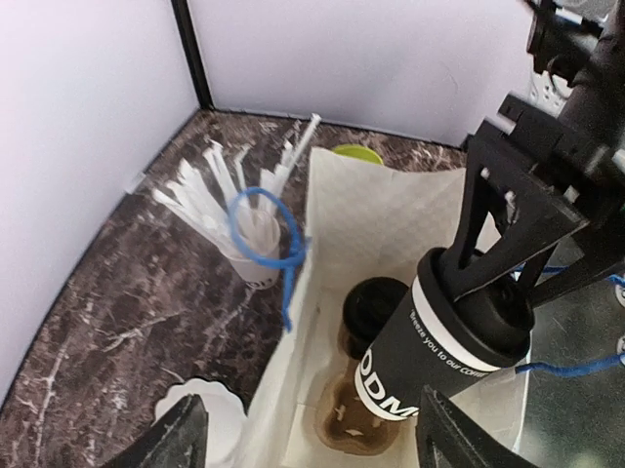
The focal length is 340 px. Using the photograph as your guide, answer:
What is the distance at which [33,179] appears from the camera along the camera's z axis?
459 mm

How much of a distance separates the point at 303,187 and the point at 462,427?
60.5 cm

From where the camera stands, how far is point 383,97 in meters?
0.744

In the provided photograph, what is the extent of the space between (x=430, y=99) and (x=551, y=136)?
0.683m

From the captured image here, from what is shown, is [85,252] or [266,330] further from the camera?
[85,252]

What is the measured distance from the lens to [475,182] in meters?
0.151

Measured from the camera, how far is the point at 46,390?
0.422m

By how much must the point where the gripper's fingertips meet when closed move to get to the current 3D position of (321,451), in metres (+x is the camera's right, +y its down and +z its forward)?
(0.020, 0.231, 0.284)

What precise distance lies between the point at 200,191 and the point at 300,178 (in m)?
0.319

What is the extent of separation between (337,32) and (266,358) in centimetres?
66.6

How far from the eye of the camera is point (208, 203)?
1.261ft

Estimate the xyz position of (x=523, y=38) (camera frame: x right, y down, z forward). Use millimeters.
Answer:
(445, -399, 495)

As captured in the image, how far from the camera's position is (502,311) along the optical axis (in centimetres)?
14.6

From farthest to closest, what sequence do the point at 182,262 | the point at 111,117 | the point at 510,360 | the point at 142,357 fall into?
the point at 111,117 → the point at 182,262 → the point at 142,357 → the point at 510,360

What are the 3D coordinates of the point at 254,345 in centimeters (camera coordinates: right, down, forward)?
(-7.4, 16.3, 47.3)

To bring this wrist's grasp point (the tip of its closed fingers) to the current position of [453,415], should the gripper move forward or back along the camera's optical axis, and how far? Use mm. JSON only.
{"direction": "back", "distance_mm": 20}

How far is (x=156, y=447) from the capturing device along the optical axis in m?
0.061

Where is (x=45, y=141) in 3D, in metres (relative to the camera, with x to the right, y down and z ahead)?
(-0.468, -0.169, 0.464)

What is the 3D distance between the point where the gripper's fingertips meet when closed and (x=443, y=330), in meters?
0.094

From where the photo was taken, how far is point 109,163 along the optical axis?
0.637m

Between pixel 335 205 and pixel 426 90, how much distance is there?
53.5 cm

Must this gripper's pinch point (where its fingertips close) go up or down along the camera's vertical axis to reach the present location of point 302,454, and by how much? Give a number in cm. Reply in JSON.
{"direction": "down", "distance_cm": 23.4}

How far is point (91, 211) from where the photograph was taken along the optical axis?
0.613 m

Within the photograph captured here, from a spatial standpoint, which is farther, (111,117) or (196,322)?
(111,117)

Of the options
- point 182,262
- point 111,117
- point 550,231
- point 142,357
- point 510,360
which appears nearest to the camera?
point 550,231

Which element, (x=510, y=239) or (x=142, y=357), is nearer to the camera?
(x=510, y=239)

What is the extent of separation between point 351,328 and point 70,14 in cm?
70.3
